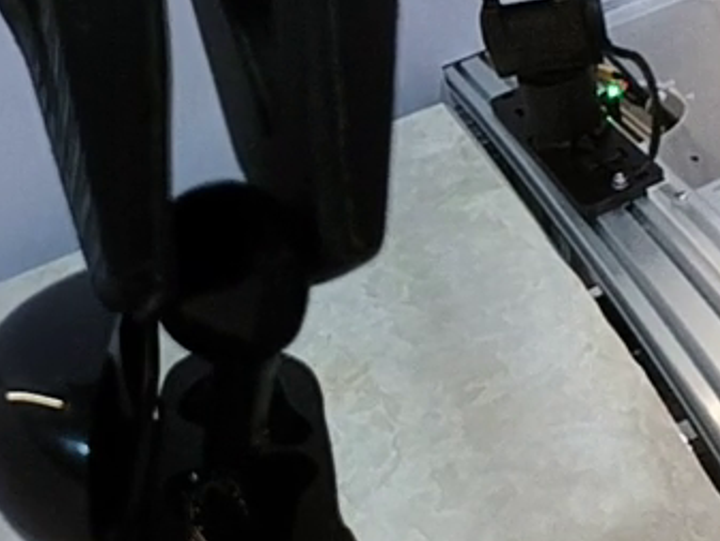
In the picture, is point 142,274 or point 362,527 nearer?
point 142,274

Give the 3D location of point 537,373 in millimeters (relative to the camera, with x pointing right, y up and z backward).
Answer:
(102, -59, -409)

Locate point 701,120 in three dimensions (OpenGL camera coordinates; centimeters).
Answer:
(27.2, 10.8, -52.5)

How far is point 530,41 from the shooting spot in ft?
1.543

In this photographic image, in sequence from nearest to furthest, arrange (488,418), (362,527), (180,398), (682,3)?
(180,398), (362,527), (488,418), (682,3)

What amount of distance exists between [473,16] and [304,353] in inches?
16.82

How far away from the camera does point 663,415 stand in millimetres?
356

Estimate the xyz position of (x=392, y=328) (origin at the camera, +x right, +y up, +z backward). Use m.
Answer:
(0.021, -0.038, -0.478)

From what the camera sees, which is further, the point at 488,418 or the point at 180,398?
the point at 488,418

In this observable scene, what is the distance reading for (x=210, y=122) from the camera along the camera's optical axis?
2.334ft

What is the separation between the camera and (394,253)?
21.20 inches

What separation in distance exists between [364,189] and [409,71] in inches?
28.14

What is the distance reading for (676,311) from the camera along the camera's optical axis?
1.327 ft

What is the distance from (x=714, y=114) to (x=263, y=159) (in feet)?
1.818

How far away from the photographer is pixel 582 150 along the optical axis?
1.740 feet

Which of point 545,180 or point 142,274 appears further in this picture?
point 545,180

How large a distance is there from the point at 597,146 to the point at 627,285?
0.457 ft

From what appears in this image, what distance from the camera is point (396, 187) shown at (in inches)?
23.86

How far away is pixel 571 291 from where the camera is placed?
44.8 cm

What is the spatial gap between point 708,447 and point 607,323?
0.340 feet

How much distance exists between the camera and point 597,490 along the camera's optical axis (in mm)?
339

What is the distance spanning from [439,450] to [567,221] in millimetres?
197

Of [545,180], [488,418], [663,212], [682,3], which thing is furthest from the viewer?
[682,3]
